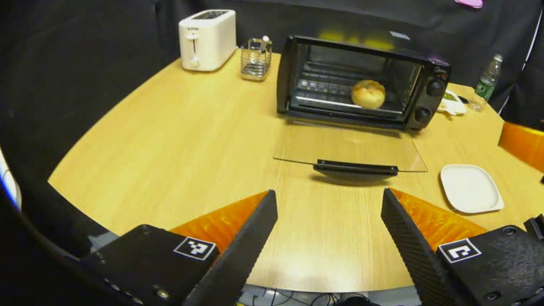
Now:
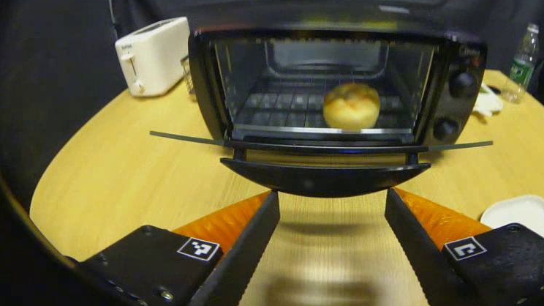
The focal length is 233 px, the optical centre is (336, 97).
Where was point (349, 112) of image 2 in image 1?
[368, 96]
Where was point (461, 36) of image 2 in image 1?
[438, 61]
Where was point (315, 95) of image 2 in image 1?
[342, 85]
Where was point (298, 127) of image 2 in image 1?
[334, 102]
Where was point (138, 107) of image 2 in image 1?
[189, 78]
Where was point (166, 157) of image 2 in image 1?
[231, 117]
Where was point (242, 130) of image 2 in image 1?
[299, 100]
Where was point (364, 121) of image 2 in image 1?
[376, 102]
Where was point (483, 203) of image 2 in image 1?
[440, 165]
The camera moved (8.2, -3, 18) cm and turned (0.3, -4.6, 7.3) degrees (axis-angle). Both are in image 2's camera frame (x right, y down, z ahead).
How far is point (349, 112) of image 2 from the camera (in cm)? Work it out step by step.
In image 1: (368, 96)
Lens distortion: small
With the camera's turn undone = (368, 96) rotated by (-0.3, 4.6, -7.3) degrees = (387, 92)
Disparity in x = 387 - 349 = 38 px
Pixels from centre = 387 - 336 = 51 px
Depth = (focal length × move right - pixels from centre × move ahead) / disparity = (233 × 8.2 - 51 × 18) / 38 = (1910.6 - 918) / 38 = 992.6 / 38 = 26.1 cm
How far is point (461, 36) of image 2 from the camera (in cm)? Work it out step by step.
In image 1: (438, 61)
Lens distortion: too large to triangulate
Depth by eye ≈ 20.8 cm
